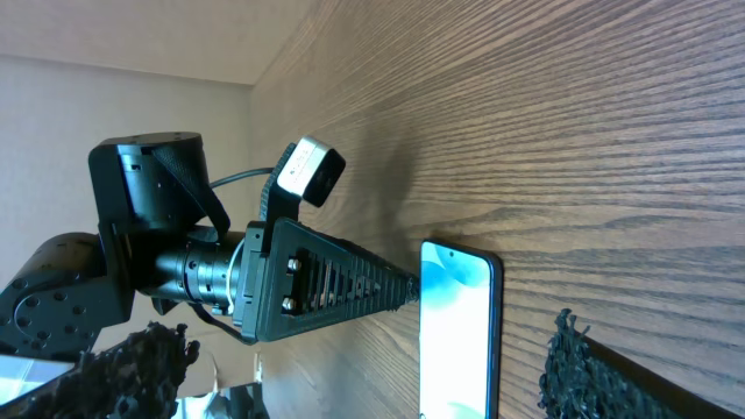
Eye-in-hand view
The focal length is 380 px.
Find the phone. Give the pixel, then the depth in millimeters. [459, 338], 249 millimetres
